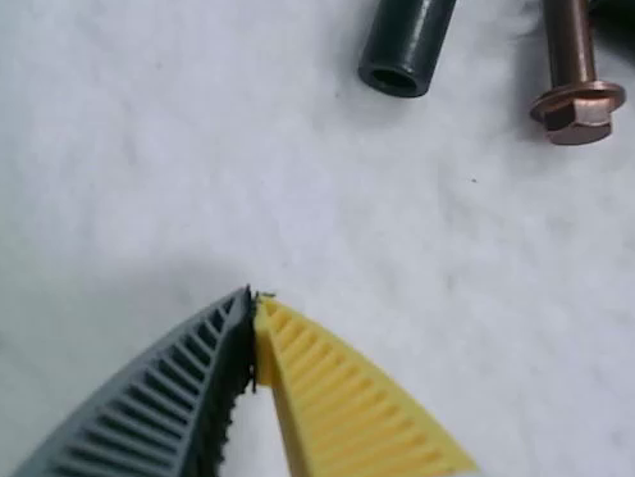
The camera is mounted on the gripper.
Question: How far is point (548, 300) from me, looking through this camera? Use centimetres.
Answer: Around 14.3 cm

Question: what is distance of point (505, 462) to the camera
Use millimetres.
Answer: Around 139 mm

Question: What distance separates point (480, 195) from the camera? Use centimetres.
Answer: Around 14.5 cm

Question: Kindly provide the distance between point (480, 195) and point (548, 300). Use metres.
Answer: Around 0.030 m

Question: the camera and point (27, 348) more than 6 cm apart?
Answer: Yes

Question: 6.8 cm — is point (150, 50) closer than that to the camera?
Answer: No

